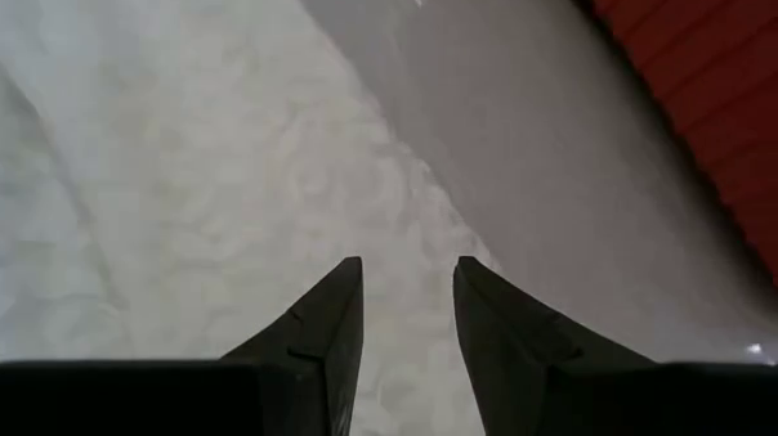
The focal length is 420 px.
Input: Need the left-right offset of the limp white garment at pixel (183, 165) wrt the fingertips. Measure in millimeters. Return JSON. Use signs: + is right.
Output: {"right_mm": -94}
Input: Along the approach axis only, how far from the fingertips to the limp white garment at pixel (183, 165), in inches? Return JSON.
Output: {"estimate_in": 3.4}
